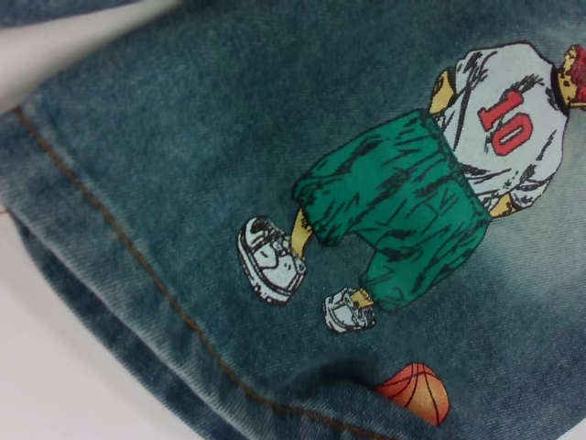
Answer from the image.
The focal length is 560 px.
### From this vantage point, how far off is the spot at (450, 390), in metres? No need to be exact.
around 0.20 m

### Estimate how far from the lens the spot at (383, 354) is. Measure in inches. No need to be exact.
around 7 in

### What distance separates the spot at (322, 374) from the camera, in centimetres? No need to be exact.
around 18 cm

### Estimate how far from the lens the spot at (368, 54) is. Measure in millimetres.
around 182 mm

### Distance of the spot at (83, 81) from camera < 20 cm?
yes

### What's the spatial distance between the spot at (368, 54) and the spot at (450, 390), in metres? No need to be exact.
around 0.12 m

